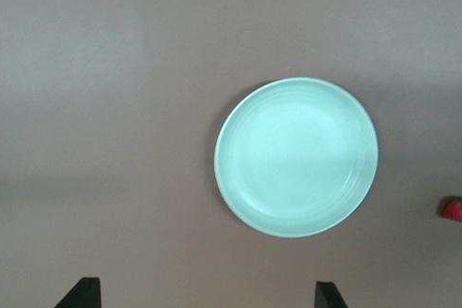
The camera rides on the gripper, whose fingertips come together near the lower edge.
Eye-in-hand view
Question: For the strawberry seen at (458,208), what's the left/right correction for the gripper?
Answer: Roughly 30.4 centimetres right.

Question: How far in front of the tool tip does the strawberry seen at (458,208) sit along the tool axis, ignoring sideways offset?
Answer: Approx. 30.2 centimetres.

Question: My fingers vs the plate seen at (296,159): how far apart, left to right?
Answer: Looks like 9.3 centimetres right.

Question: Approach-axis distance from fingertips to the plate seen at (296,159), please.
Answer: About 30.4 centimetres.

